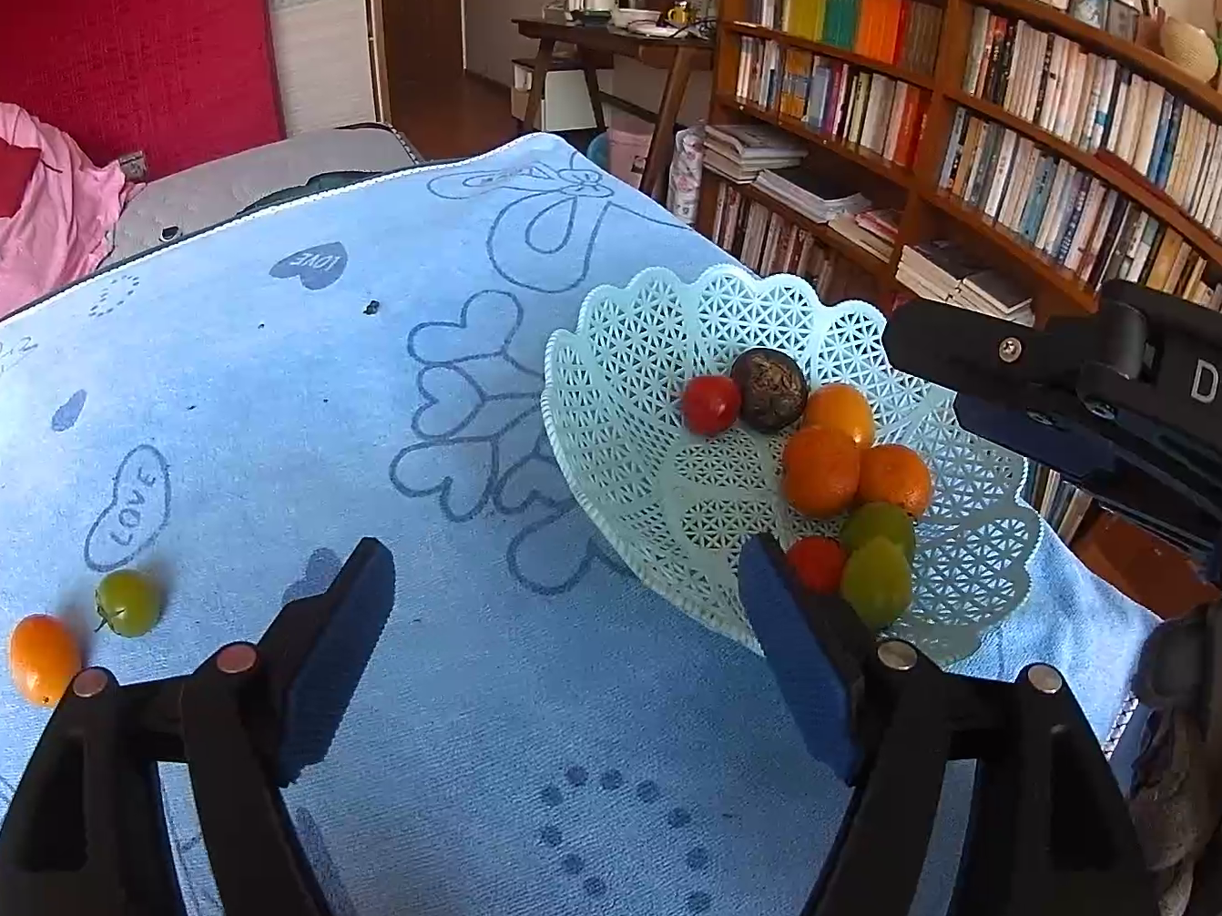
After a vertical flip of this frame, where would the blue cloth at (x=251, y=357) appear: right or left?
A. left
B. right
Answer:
A
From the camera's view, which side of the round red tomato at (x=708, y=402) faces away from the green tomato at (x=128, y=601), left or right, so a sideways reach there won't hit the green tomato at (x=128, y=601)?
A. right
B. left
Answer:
A
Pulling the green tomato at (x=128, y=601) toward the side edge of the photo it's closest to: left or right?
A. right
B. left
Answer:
B
